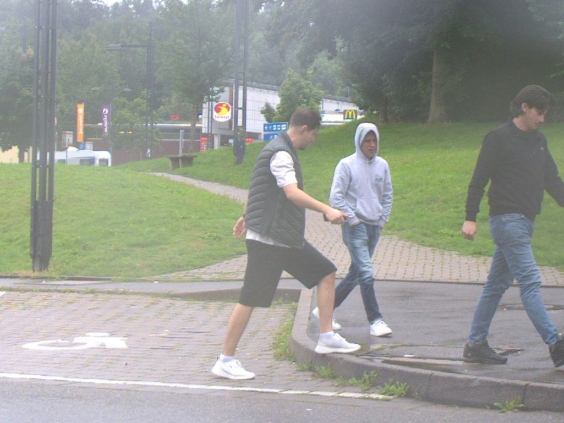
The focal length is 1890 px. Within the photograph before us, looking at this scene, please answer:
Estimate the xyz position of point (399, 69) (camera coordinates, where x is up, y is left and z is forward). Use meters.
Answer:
(3.81, -3.15, 50.90)

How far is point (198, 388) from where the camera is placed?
12.9m

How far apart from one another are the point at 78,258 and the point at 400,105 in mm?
30374

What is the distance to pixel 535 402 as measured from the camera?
448 inches

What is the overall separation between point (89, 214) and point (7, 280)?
462 cm

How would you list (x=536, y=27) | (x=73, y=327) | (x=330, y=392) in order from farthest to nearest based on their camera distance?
(x=536, y=27) → (x=73, y=327) → (x=330, y=392)

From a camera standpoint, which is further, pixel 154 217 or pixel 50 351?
pixel 154 217

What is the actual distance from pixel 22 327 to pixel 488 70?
1356 inches

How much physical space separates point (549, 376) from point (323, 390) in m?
1.60

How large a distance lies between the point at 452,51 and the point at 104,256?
23.5m

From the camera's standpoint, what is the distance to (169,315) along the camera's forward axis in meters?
18.1

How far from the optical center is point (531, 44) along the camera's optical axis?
48664mm

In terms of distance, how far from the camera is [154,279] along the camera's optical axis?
22.0 metres

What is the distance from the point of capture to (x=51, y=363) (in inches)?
570

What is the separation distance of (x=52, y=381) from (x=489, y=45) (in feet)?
112

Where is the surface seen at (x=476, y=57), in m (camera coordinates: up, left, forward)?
(3.73, -4.75, 46.24)

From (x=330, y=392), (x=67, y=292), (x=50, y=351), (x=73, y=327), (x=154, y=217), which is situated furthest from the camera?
(x=154, y=217)

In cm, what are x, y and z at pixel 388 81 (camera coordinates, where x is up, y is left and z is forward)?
(367, -304, 5371)

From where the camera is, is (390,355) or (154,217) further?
(154,217)

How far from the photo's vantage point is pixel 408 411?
1171cm

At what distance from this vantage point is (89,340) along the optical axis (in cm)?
1622

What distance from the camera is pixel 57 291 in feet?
67.3

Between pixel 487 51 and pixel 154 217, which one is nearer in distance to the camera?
pixel 154 217
